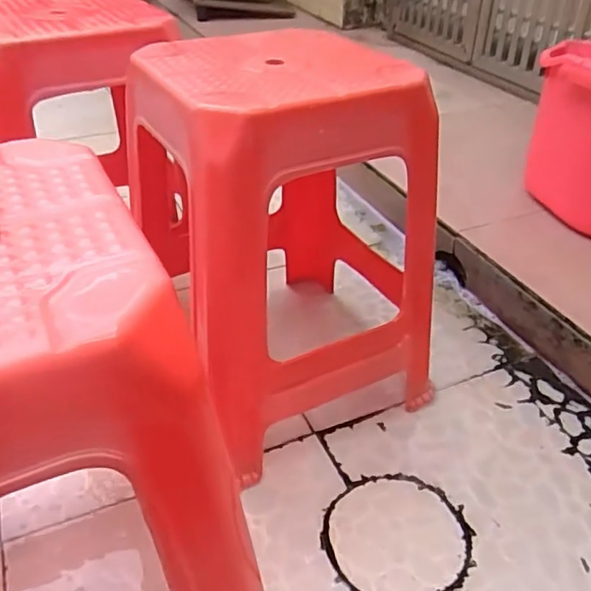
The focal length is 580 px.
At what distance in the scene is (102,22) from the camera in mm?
764

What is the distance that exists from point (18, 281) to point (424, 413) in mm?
642

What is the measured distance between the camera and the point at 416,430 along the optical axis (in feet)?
2.633

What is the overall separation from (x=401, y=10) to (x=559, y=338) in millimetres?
1541

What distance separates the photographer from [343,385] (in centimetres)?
73.1

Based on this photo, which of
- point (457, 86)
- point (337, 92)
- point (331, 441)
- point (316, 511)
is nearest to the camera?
point (337, 92)

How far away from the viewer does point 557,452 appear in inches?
30.51

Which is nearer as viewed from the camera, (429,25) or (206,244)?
(206,244)

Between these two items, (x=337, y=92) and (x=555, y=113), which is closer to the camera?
(x=337, y=92)

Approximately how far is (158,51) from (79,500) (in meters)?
0.533

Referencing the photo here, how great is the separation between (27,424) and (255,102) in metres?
0.370

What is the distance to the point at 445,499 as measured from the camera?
717mm

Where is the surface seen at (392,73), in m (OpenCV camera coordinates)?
(0.103, -0.237, 0.621)

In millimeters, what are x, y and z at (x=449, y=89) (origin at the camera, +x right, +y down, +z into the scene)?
(459, -614, 1732)

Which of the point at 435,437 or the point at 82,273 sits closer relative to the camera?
the point at 82,273

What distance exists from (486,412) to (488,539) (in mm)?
198

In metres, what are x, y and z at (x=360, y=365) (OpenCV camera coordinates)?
(0.082, 0.089, 0.731)

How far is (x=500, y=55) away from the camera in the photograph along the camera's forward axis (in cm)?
161.4

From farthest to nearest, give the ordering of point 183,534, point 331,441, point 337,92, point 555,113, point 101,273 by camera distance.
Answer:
point 555,113 > point 331,441 > point 337,92 > point 183,534 > point 101,273

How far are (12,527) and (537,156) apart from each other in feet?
3.398

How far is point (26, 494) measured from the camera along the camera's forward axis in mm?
691

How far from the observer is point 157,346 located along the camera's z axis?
0.281 meters

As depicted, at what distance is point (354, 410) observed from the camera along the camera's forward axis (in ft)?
2.695
